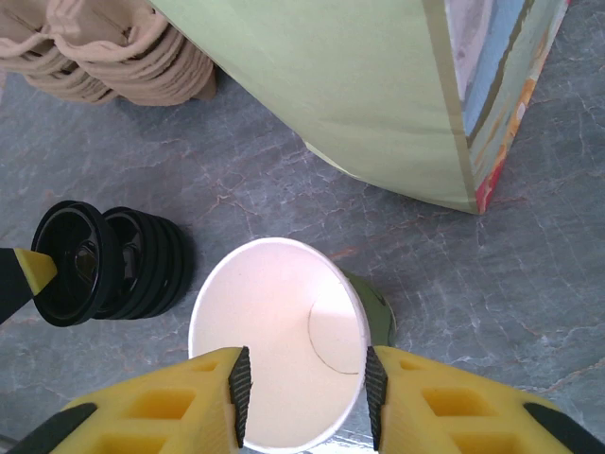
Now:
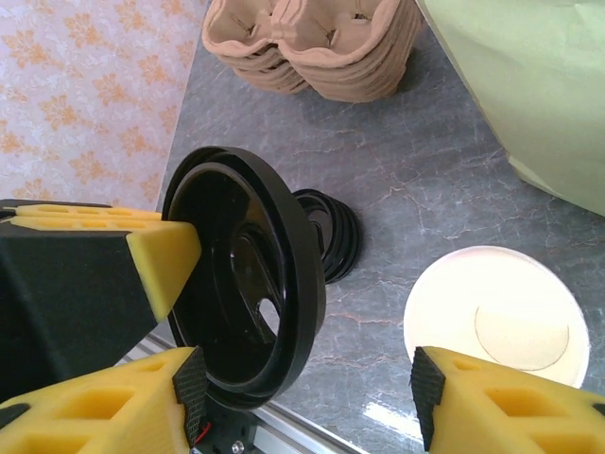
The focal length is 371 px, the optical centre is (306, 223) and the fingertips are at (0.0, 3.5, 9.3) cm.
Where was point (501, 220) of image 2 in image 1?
[324, 215]
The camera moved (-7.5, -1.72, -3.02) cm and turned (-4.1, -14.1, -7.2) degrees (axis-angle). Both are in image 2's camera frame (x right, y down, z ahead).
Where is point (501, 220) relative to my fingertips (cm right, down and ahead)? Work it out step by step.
In image 1: (324, 215)
Lens distortion: small
With the camera's turn undone = (324, 215) rotated by (4.1, 14.1, 7.2) degrees = (421, 196)
Parallax in x = 421 - 501 = -80 px
Pixels from centre = 421 - 306 = 115 px
Depth = (focal length * move right - pixels from centre * move ahead) / parallax = (371 * (-7.5) - 115 * (-3.02)) / (-80) = (-2782.5 - (-347.3)) / (-80) = -2435.2 / (-80) = 30.4 cm
Right of the camera = (x - centre x) * depth / focal length = (501 - 306) * 30.4 / 371 = 16.0 cm
Down from the camera = (y - centre y) * depth / focal length = (220 - 223) * 30.4 / 371 = -0.2 cm
Offset = (right, down, depth) - fingertips = (16.0, -0.2, 30.4) - (0.0, 3.5, 9.3) = (16.0, -3.7, 21.1) cm
If I closed now, would that point be between the fingertips? no
